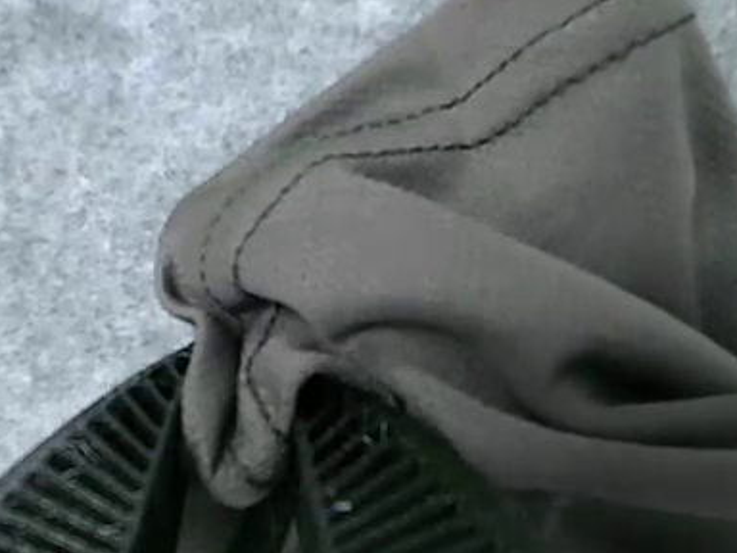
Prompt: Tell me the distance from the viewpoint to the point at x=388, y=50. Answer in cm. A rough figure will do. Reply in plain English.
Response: The distance between the lens and the point at x=388, y=50 is 10cm.

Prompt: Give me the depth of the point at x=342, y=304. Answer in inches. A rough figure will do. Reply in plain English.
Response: The point at x=342, y=304 has a depth from the camera of 4in.

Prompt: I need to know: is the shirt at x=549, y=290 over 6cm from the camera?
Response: yes

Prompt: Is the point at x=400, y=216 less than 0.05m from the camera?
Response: no

